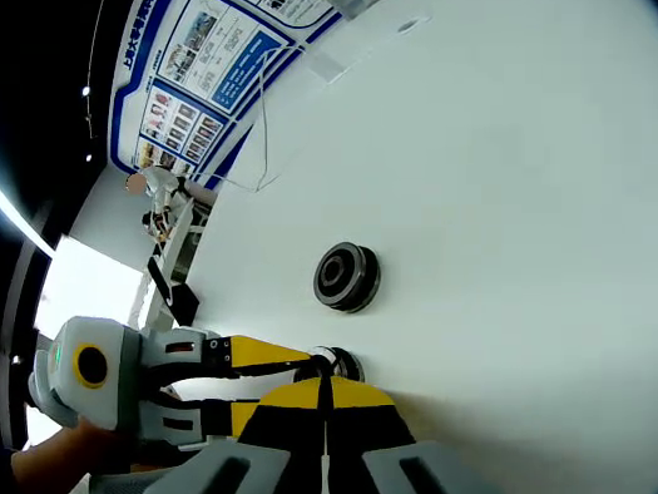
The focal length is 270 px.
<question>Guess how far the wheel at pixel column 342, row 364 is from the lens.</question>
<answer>Approx. 12.8 cm.</answer>
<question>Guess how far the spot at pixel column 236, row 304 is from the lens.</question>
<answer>Approx. 30.1 cm.</answer>
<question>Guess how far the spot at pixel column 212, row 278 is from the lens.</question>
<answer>Approx. 42.5 cm.</answer>
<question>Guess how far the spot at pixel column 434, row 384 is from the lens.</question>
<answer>Approx. 10.2 cm.</answer>
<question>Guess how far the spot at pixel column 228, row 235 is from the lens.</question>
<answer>Approx. 45.5 cm.</answer>
